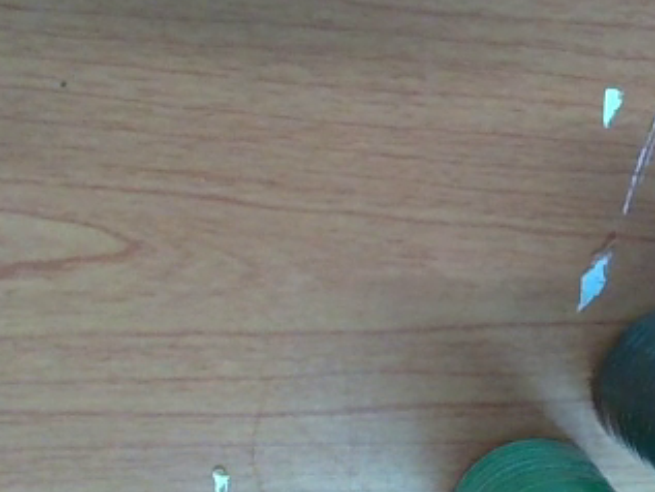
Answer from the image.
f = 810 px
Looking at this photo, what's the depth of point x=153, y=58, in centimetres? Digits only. 16.4
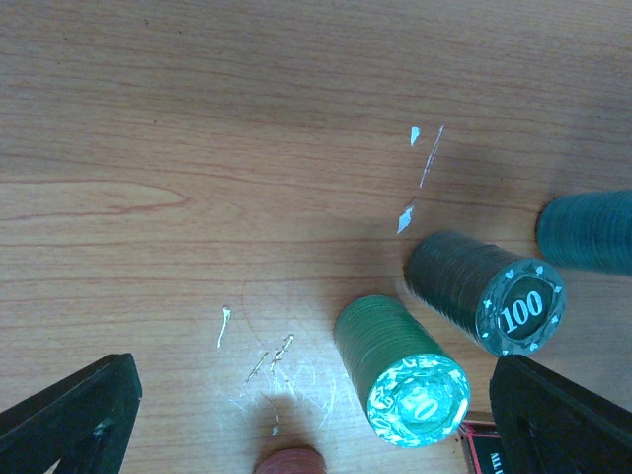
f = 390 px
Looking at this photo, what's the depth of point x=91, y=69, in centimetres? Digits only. 14.6
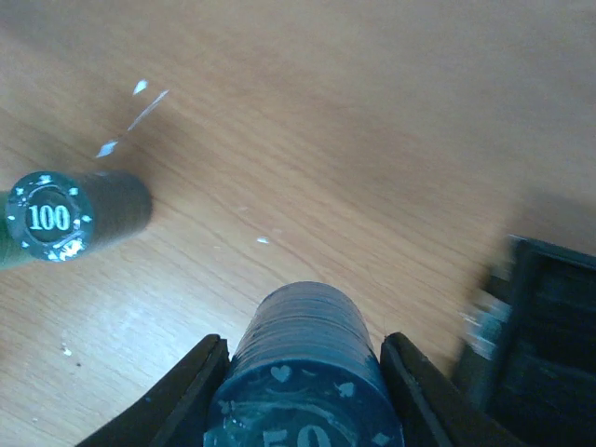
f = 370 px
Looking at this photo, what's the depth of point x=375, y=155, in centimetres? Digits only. 19.1
